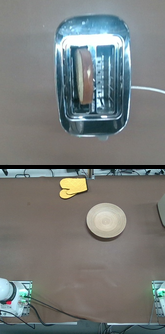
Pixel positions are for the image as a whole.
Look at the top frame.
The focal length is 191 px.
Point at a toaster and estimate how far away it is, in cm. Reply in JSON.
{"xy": [90, 125], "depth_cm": 40.6}
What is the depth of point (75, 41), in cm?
37.2
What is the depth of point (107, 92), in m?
0.408
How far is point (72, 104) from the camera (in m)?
0.401
